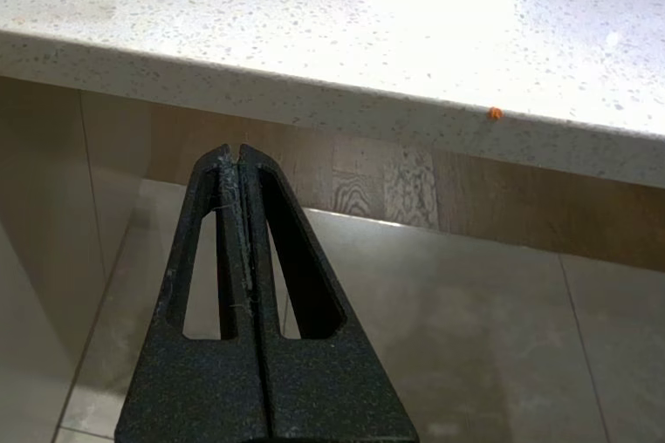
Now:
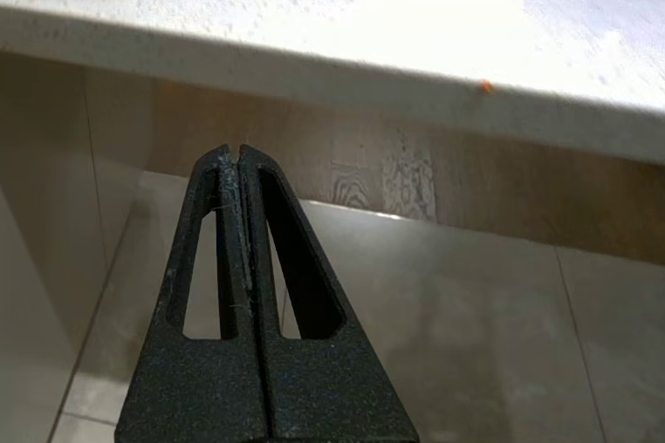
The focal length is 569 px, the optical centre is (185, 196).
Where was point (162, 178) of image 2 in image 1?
[162, 186]
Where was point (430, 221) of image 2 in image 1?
[432, 229]
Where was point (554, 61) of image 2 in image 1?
[566, 85]
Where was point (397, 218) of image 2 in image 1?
[399, 226]
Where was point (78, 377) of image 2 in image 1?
[76, 390]
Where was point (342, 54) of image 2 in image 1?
[345, 79]
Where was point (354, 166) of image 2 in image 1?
[355, 173]
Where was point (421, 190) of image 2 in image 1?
[422, 197]
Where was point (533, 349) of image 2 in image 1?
[538, 358]
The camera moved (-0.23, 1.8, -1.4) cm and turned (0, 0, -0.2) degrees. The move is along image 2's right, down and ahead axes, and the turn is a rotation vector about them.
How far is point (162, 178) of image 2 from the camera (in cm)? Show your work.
Match in image 1: (162, 186)
Lens distortion: small
Corrected for the turn = (162, 186) rotated by (0, 0, 0.2) degrees = (162, 186)
Parallax in y = 186 - 178 = 8 px, too small to triangulate
Depth by eye ~ 141.5 cm
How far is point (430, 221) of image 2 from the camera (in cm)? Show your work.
Match in image 1: (432, 229)
Lens distortion: small
Corrected for the turn = (432, 229) rotated by (0, 0, 0.2) degrees = (432, 230)
Parallax in y = 230 - 221 = 9 px, too small to triangulate
Depth by eye ~ 137.0 cm
